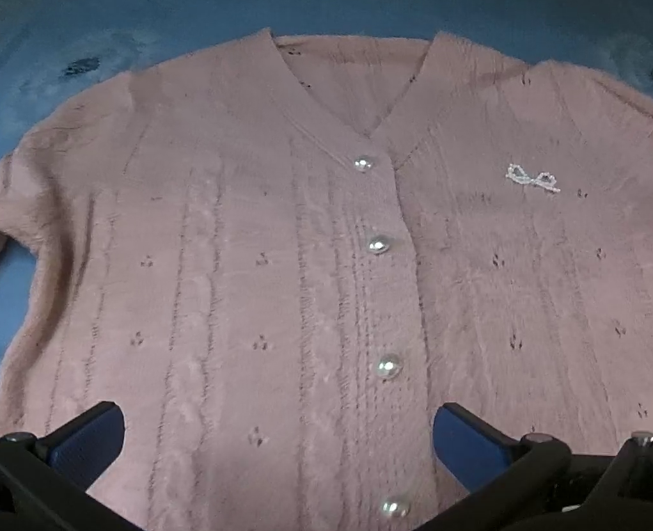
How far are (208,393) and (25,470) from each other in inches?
6.51

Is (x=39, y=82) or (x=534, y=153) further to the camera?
(x=39, y=82)

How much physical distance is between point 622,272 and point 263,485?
0.791 ft

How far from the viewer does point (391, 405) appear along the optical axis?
229 millimetres

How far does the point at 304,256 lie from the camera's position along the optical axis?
278 millimetres

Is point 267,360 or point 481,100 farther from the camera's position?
point 481,100

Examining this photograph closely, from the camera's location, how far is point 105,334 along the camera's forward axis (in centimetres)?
25.8

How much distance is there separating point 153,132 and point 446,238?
230mm

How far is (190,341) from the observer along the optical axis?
0.253 metres

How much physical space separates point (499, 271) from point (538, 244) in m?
0.035

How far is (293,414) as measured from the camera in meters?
0.229

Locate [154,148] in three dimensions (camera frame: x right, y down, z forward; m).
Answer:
(-0.126, -0.089, 0.338)

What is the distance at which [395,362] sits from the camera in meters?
0.239

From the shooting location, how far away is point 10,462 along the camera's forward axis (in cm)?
7.5

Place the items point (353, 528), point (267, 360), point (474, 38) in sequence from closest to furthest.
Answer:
point (353, 528) < point (267, 360) < point (474, 38)

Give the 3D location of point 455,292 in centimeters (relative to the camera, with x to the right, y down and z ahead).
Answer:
(7.1, 1.4, 26.0)

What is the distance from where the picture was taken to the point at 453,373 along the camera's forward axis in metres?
0.236

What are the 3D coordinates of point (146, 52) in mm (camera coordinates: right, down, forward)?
(-168, -210, 415)

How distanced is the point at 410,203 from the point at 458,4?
0.905 feet

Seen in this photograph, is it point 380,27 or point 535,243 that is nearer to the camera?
point 535,243

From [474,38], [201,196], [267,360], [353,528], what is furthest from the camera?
[474,38]

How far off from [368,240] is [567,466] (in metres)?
0.203

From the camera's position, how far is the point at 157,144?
33.9 centimetres
